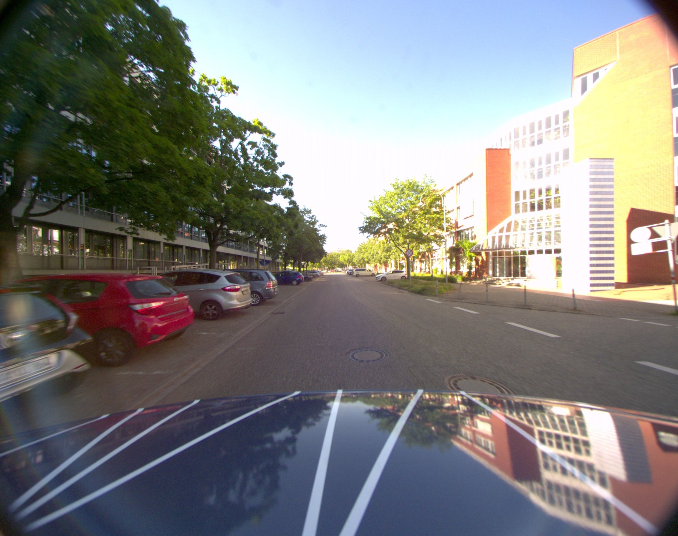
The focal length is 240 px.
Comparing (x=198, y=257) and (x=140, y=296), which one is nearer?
(x=140, y=296)

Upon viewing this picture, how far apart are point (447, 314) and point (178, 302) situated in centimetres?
856

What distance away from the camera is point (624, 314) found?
9.24 m

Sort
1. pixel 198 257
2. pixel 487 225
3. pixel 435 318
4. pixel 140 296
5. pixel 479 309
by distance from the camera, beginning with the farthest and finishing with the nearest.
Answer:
pixel 198 257, pixel 487 225, pixel 479 309, pixel 435 318, pixel 140 296

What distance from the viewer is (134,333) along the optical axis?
3.86 m

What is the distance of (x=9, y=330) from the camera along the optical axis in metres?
2.52

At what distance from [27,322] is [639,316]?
52.7 feet

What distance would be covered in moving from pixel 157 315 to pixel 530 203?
33.3 m

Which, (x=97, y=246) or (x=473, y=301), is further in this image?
(x=97, y=246)

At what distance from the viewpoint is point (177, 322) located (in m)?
4.85

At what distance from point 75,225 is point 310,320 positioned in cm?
1931

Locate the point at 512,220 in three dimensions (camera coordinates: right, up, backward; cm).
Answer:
(1941, 568, -2690)

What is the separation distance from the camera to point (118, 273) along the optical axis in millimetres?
19222

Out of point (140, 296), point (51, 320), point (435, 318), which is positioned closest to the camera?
point (51, 320)

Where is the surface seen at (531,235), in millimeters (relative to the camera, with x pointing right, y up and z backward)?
(22040, 4102, -27512)

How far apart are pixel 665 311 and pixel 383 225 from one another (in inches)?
640

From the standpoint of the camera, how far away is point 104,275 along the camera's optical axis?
19216 millimetres

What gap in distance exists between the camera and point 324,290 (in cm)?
1914

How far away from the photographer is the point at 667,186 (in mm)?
16312

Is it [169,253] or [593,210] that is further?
[169,253]

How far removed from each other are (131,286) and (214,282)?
10.3ft

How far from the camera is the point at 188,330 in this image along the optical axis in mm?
5122

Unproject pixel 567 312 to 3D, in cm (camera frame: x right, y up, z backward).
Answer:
(912, -168, -957)
